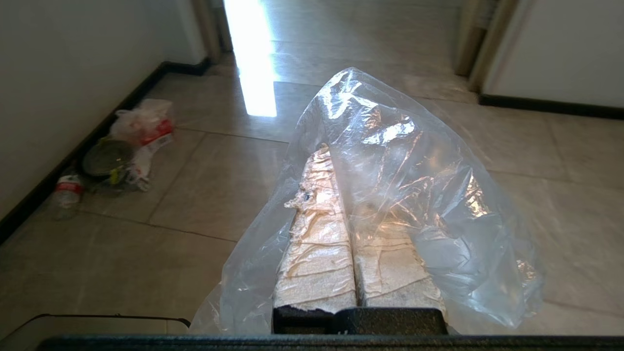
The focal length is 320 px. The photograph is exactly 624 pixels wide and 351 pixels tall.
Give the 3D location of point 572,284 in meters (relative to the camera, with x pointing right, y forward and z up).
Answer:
(0.628, 0.752, -0.264)

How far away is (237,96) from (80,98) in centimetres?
53.7

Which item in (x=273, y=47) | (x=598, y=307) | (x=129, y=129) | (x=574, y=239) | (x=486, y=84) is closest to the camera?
(x=598, y=307)

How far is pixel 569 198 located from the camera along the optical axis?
921 millimetres

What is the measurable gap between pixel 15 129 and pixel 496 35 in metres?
1.54

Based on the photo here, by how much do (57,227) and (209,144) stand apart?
497mm

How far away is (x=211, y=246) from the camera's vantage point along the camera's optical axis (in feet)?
2.78

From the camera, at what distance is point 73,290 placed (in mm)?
776

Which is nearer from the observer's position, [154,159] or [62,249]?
[62,249]

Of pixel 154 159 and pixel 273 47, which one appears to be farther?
pixel 273 47

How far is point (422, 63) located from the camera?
1.46 m

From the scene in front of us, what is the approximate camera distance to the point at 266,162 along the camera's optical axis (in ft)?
3.45

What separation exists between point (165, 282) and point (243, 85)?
878mm

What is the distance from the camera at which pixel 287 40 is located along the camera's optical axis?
1648mm

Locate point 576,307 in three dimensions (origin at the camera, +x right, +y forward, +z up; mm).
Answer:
(609, 717, -304)

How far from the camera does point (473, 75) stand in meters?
1.28

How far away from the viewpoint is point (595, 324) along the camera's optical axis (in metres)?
0.69

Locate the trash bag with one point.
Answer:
(415, 194)
